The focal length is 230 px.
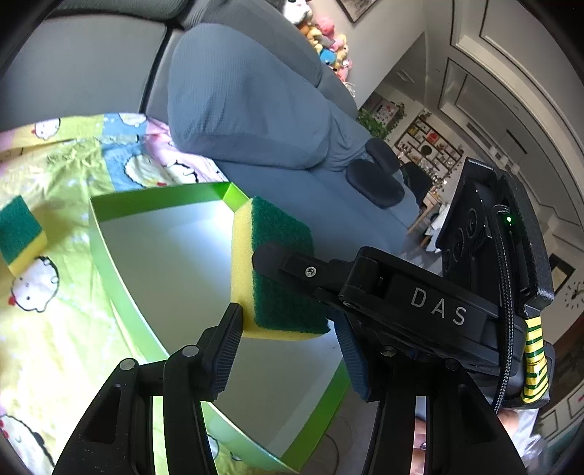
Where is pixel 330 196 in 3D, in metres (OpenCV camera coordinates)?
(0.151, -0.198, 0.804)

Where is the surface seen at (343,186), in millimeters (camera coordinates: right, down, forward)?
(273, -322, 1083)

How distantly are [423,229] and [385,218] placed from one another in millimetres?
2648

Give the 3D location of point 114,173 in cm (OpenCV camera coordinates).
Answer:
(-28.9, -12.7, 27.4)

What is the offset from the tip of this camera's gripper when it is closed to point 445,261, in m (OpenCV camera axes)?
(0.119, -0.026, 0.011)

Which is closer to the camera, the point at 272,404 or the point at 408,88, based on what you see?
the point at 272,404

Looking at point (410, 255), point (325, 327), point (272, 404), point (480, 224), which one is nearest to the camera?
point (480, 224)

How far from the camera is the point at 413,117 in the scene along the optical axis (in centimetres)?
346.4

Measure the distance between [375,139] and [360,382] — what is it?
158.7 centimetres

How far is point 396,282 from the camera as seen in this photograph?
0.061m

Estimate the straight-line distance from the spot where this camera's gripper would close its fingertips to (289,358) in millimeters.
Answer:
125

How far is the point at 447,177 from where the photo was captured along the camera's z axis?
3.597m

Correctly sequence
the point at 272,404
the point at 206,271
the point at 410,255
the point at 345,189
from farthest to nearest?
1. the point at 410,255
2. the point at 345,189
3. the point at 206,271
4. the point at 272,404

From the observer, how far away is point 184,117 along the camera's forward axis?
0.366m

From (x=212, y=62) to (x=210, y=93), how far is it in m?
0.078

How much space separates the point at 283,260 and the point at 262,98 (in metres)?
0.538

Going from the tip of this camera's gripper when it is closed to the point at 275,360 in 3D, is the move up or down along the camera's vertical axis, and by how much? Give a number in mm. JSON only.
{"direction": "down", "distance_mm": 79}

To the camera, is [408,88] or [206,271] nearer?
[206,271]

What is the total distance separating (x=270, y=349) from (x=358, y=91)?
1982mm

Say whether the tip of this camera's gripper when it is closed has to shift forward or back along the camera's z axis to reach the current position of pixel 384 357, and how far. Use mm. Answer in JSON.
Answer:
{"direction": "back", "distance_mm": 61}

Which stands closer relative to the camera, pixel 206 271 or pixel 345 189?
pixel 206 271

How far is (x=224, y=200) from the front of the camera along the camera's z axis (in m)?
0.315

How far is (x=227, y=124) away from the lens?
425 millimetres

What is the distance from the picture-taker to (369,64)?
1.239m

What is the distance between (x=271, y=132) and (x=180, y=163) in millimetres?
271

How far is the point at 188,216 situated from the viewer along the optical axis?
258 mm

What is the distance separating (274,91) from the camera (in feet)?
1.606
